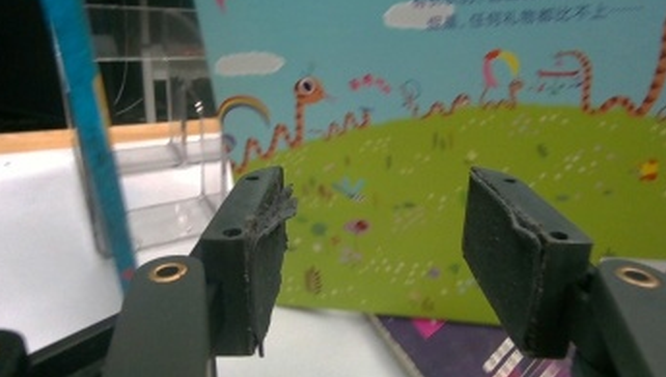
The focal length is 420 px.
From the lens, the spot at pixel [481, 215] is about 3.6 inches away.
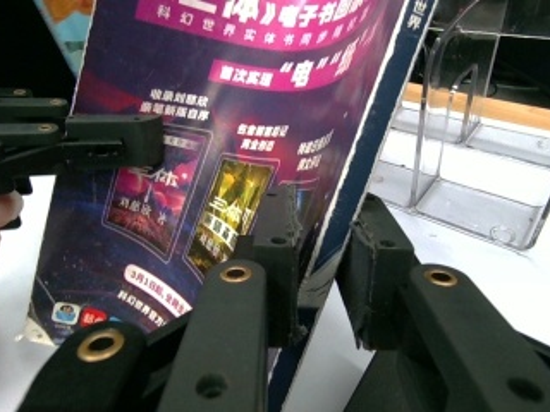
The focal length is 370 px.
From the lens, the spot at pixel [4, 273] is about 11.6 inches away.
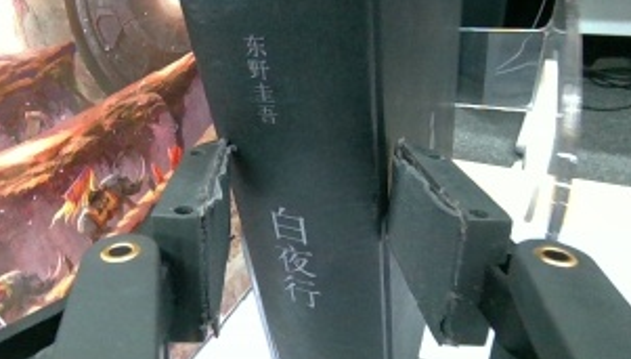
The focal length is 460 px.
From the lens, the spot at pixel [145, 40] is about 7.0 inches away.
